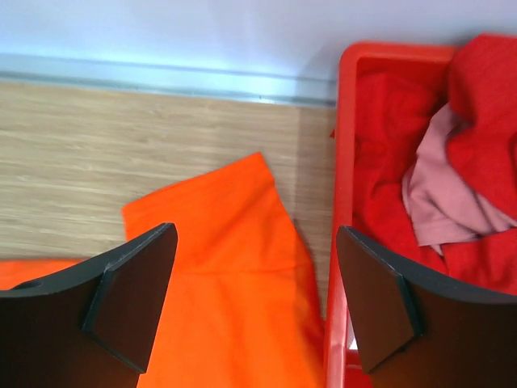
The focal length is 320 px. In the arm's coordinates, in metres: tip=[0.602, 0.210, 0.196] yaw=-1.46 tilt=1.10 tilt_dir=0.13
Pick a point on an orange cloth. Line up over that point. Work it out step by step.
Orange cloth: at (241, 325)
Where the gripper would land: (262, 248)
Error right in the image ≈ -0.019 m
Error up in the image ≈ -0.070 m
Image right, in the arm's axes = (cos(yaw), sin(yaw)) = (cos(-1.46), sin(-1.46)) = (0.111, -0.994)
Image up, in the arm's axes = (-sin(yaw), cos(yaw)) = (0.994, 0.111)
Move = error right × image right + error up × image up = -0.019 × (0.111, -0.994) + (-0.070) × (0.994, 0.111) = (-0.072, 0.011) m
New position = tip + move = (0.602, 0.210) + (-0.072, 0.011) = (0.530, 0.221) m
Length of the move = √((-0.072)² + 0.011²) = 0.073 m
Lined up to begin with (within 0.02 m)? 0.073 ≥ 0.02, so no
